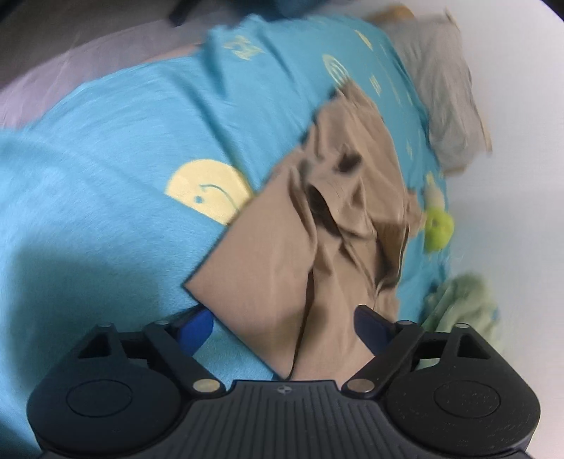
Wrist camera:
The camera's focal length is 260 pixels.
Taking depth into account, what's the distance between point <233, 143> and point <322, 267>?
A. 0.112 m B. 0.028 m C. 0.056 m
A. 0.112 m
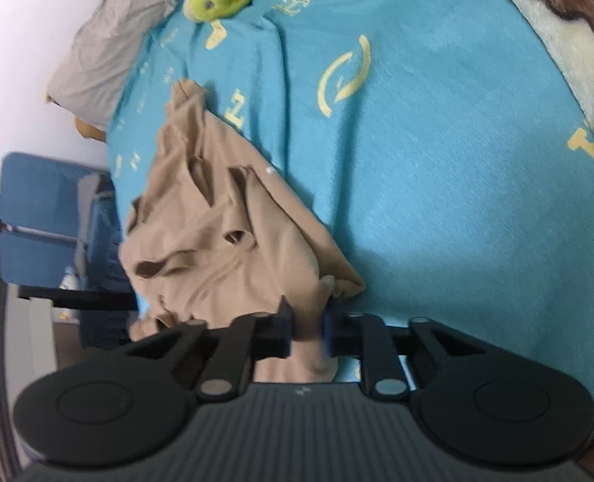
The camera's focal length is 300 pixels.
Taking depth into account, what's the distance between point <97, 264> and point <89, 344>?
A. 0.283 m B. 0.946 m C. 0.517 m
C. 0.517 m
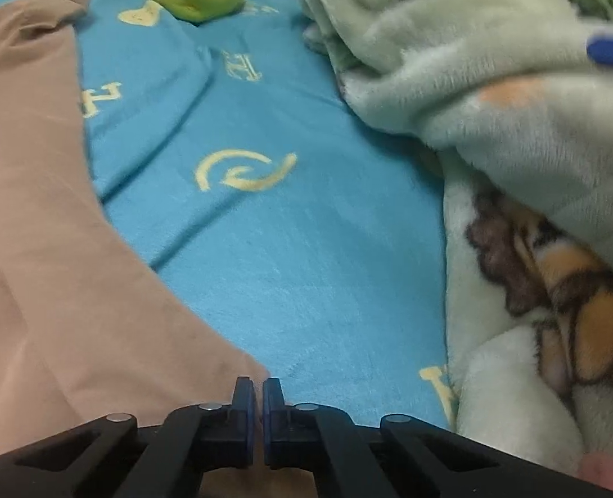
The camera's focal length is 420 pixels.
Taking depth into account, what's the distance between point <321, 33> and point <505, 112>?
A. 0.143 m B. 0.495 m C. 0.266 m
C. 0.266 m
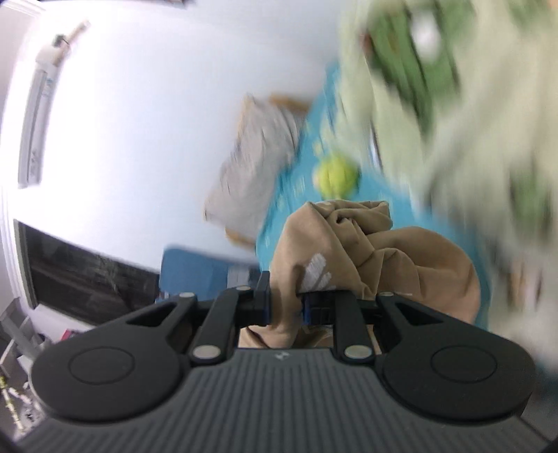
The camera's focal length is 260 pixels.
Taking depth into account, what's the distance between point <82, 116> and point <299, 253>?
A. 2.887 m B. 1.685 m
B. 1.685 m
